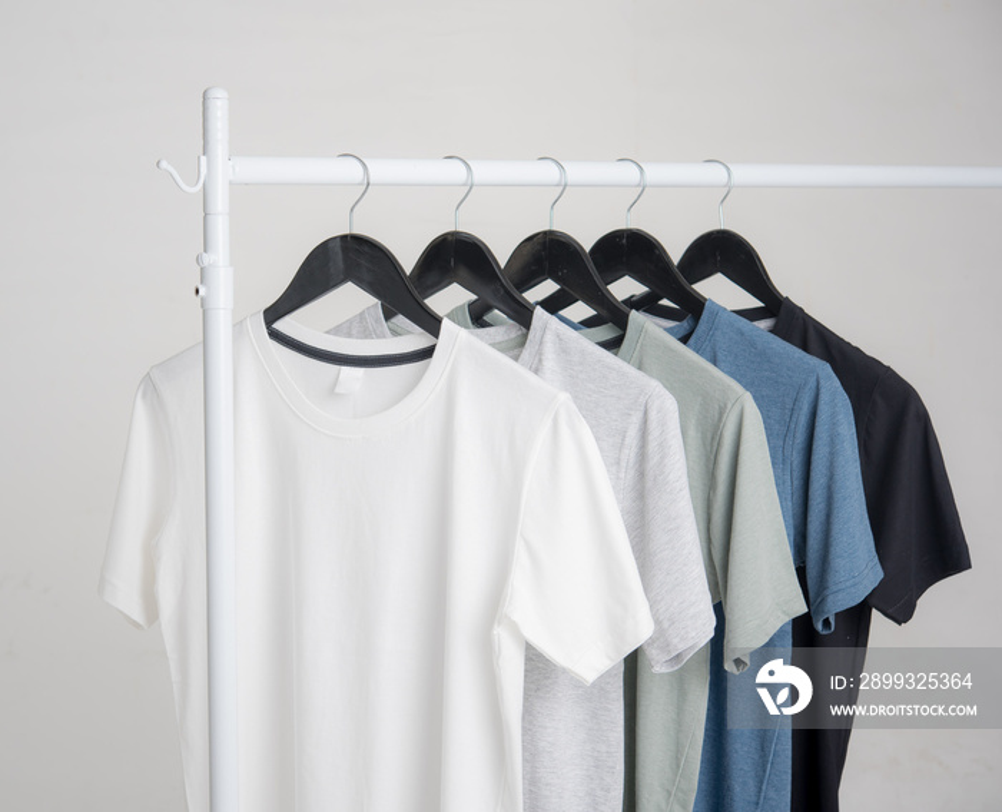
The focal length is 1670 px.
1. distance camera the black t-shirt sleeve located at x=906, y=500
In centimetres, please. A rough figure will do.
The depth is 181cm.
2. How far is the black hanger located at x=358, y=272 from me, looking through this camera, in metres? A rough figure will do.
Around 1.63m.
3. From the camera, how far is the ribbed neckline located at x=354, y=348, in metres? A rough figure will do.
Its depth is about 1.65m.
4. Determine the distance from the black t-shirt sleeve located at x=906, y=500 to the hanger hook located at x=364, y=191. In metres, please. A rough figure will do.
It's about 0.69m.
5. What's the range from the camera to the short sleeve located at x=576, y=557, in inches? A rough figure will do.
About 61in from the camera.
